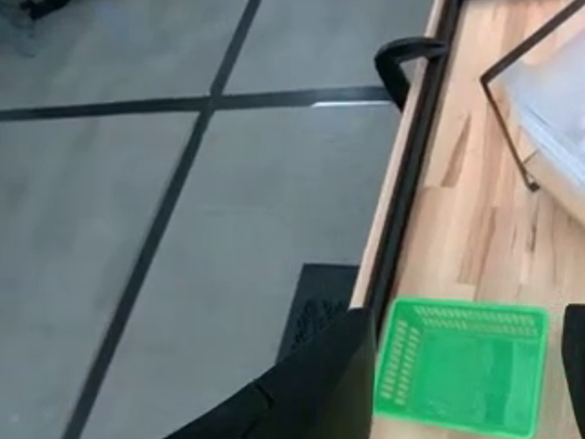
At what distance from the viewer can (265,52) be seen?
8.105 feet

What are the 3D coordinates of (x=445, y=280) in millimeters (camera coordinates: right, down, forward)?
(162, 65, 613)

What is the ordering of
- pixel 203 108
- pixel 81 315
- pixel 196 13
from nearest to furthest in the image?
pixel 81 315
pixel 203 108
pixel 196 13

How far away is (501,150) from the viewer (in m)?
0.651

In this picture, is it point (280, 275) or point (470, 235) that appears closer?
point (470, 235)

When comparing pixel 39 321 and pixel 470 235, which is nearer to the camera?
pixel 470 235

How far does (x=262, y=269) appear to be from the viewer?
192.0 cm

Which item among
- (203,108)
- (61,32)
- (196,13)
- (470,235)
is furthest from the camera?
(61,32)

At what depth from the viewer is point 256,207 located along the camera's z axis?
2067 mm

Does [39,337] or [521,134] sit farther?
[39,337]

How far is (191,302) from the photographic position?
2.010m

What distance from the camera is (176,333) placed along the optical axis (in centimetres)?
197.7

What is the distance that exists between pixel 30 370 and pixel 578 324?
7.897ft

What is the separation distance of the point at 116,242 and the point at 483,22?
1857 mm

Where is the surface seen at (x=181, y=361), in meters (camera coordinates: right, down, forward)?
(-0.327, 0.436, 1.911)

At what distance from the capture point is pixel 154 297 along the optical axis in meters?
2.110

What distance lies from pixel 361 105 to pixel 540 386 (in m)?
1.647

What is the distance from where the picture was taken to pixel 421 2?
2.148 m

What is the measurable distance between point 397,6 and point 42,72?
1.971 m

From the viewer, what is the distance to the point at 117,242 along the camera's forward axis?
235.0cm

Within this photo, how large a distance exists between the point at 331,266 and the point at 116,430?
0.827 m

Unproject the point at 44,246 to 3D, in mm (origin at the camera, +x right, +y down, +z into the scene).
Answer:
(-952, 107, 2567)

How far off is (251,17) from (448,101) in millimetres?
2076
